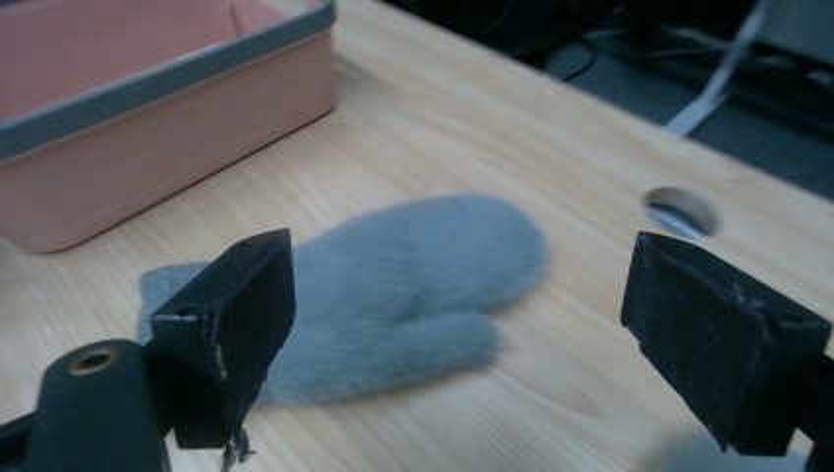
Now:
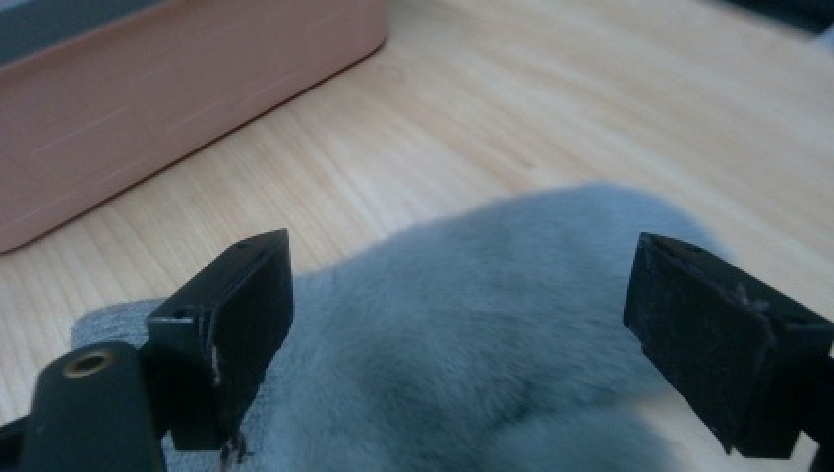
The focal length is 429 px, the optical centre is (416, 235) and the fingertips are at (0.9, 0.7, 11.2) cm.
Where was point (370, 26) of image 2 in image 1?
[325, 96]
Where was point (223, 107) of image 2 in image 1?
[222, 150]
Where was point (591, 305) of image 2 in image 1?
[465, 272]
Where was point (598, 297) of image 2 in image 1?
[470, 267]
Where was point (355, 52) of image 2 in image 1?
[313, 113]
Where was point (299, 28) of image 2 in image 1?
[277, 98]
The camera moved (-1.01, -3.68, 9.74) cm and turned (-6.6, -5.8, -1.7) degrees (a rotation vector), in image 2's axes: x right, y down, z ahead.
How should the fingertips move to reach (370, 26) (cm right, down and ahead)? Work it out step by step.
Match in image 1: (325, 96)
Lens distortion: small
Without the rotation = (325, 96) rotated by (6.6, 5.8, 1.7) degrees = (372, 40)
Disparity in y = 40 − 26 = 14 px
Pixels from centre = 40 − 235 = -195 px
Depth = (focal length × move down − pixels from centre × move ahead) / disparity = (429 × (-3.68) − (-195) × 9.74) / 14 = (-1578.72 − (-1899.3)) / 14 = 320.58 / 14 = 22.9 cm
Right of the camera = (x − centre x) × depth / focal length = (370 − 416) × 22.9 / 429 = -2.5 cm
Down from the camera = (y − centre y) × depth / focal length = (26 − 235) × 22.9 / 429 = -11.2 cm
Offset = (right, down, depth) − fingertips = (-2.5, -11.2, 22.9) − (0.9, 0.7, 11.2) = (-3.4, -11.9, 11.7) cm
Between the fingers? no
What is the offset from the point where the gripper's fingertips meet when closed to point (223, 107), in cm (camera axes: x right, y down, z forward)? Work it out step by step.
Match in image 1: (222, 150)
Lens distortion: small
Without the rotation = (222, 150) rotated by (6.6, 5.8, 1.7) degrees = (271, 97)
Disparity in x = 271 − 223 = 48 px
Pixels from centre = 271 − 416 = -145 px
Depth = (focal length × move right − pixels from centre × move ahead) / disparity = (429 × (-1.01) − (-145) × 9.74) / 48 = (-433.29 − (-1412.3)) / 48 = 979.01 / 48 = 20.4 cm
Right of the camera = (x − centre x) × depth / focal length = (223 − 416) × 20.4 / 429 = -9.2 cm
Down from the camera = (y − centre y) × depth / focal length = (107 − 235) × 20.4 / 429 = -6.1 cm
Offset = (right, down, depth) − fingertips = (-9.2, -6.1, 20.4) − (0.9, 0.7, 11.2) = (-10.1, -6.8, 9.2) cm
Between the fingers? no
